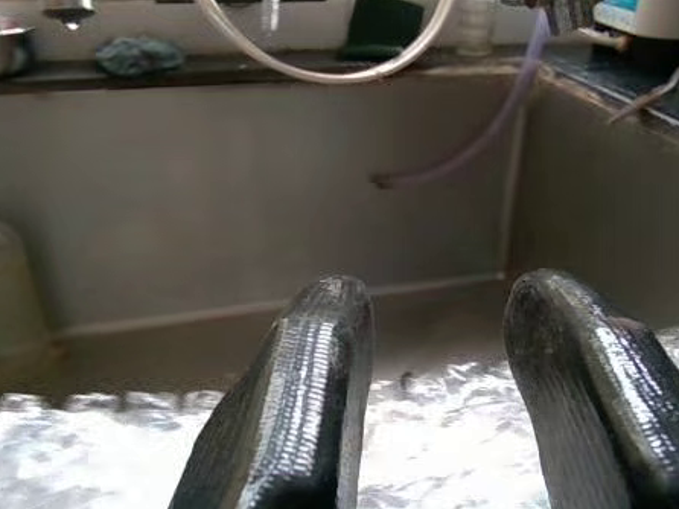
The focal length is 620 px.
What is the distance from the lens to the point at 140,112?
1.637 feet

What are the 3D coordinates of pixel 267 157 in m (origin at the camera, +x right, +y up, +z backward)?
(-0.062, 0.085, -0.536)

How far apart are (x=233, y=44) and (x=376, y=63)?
122 mm

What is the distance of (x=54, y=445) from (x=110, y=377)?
1.438 feet

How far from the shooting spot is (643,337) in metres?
0.069

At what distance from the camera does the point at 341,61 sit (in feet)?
1.720

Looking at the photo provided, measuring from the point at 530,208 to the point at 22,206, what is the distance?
17.40 inches

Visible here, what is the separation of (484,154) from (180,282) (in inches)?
12.18

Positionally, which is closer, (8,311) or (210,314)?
(8,311)

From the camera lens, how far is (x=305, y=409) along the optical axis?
0.064 metres

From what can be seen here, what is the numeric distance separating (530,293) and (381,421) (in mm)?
49

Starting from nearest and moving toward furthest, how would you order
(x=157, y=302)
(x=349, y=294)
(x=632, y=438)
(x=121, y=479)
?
(x=632, y=438)
(x=349, y=294)
(x=121, y=479)
(x=157, y=302)

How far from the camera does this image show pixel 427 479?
0.112 metres

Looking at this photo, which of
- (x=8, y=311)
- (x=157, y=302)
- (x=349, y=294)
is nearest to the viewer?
(x=349, y=294)

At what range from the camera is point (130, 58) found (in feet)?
1.578

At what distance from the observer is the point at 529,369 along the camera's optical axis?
9.4 cm

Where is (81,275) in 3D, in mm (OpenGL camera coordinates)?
(-223, -17, -551)

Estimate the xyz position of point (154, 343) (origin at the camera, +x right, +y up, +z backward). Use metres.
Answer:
(-0.165, -0.080, -0.564)

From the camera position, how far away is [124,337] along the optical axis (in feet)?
1.874

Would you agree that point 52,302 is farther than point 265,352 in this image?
Yes

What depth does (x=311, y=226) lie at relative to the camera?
0.572 meters

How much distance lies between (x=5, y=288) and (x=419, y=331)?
0.344 metres

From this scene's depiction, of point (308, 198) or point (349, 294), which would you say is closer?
point (349, 294)
